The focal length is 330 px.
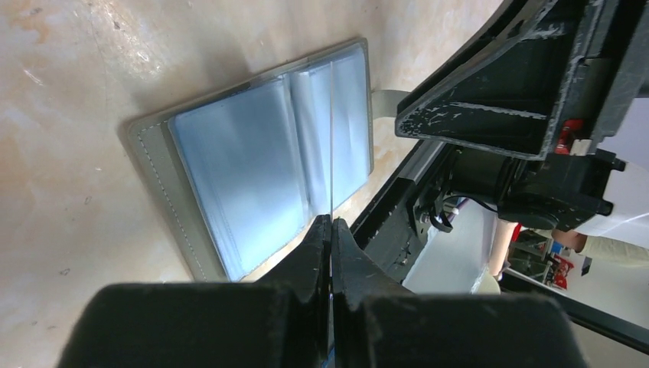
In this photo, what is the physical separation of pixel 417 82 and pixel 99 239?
0.266 metres

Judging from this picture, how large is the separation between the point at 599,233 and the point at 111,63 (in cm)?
39.6

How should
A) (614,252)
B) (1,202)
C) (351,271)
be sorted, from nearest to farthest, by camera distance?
(351,271), (1,202), (614,252)

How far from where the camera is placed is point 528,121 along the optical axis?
0.560 ft

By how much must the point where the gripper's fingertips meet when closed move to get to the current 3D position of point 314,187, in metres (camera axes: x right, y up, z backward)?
(-0.010, 0.017, -0.063)

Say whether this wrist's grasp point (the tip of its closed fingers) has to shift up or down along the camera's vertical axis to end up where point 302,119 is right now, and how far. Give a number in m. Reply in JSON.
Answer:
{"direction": "up", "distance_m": 0.056}

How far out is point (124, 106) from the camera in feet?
0.408

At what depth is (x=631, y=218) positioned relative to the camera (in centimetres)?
28.7

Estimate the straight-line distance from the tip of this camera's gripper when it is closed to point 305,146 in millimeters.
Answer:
63

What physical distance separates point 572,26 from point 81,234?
0.705 feet

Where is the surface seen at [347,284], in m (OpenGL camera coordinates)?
(0.004, -0.023, -0.076)

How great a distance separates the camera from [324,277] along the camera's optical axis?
0.273 feet

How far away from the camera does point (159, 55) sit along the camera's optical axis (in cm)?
12.9

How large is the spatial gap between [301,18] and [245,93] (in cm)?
5.9

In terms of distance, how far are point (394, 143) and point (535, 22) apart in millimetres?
165

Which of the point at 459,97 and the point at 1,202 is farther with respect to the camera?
the point at 459,97

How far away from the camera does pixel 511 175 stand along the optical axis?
0.344 metres

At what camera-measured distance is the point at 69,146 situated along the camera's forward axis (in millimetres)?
115

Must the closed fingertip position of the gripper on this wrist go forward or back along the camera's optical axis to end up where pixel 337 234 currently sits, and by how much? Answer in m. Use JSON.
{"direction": "back", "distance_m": 0.031}

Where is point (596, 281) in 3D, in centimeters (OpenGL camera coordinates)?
(369.4, -135.1, -452.6)

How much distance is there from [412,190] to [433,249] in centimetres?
14.9

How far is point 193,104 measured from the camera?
14.4 cm

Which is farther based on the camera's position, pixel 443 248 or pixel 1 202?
pixel 443 248

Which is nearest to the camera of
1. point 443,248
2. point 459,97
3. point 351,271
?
point 351,271

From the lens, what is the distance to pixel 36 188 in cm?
11.1

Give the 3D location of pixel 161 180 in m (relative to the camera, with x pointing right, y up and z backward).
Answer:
(-0.074, 0.002, -0.143)

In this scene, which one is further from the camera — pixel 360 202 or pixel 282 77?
pixel 360 202
